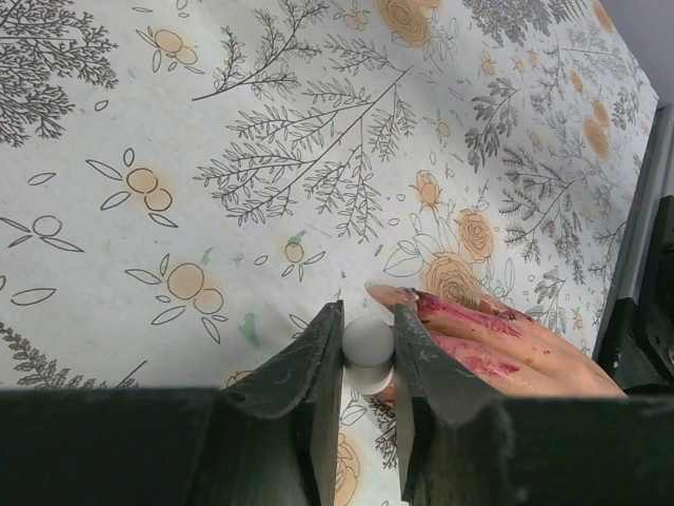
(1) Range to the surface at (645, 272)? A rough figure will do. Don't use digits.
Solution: Thirty-four centimetres
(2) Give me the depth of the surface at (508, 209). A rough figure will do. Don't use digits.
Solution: Twenty-seven centimetres
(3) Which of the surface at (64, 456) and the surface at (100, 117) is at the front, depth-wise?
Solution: The surface at (64, 456)
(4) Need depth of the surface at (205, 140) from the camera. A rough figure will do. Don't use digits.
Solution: Seventeen centimetres
